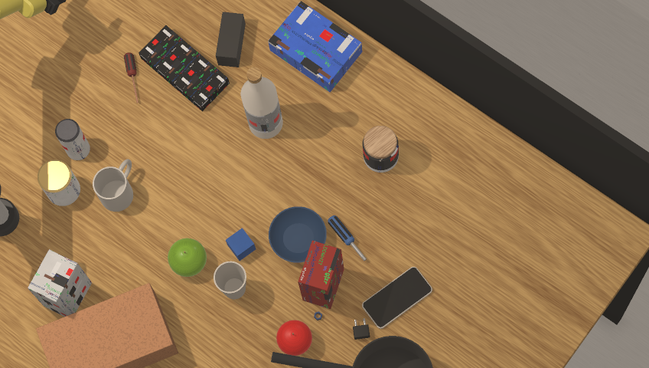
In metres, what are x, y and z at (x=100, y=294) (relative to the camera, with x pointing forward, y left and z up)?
(3.679, 0.483, -0.237)

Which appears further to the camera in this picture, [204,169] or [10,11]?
[204,169]

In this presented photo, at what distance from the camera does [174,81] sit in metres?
3.78

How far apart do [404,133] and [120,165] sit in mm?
625

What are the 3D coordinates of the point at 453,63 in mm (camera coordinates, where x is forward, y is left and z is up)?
(3639, -275, 257)

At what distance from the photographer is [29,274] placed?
3699 mm

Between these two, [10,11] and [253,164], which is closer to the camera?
[10,11]

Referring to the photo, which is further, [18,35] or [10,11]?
[18,35]

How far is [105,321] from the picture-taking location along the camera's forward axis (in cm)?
356.3

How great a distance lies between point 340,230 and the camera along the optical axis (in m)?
3.67

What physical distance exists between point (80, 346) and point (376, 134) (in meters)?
0.77

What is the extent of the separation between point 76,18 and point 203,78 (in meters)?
0.34

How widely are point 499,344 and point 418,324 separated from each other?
0.18 m

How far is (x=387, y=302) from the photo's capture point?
11.923ft

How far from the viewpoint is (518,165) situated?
3719mm

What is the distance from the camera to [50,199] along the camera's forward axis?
372.5cm

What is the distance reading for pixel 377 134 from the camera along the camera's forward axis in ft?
11.96
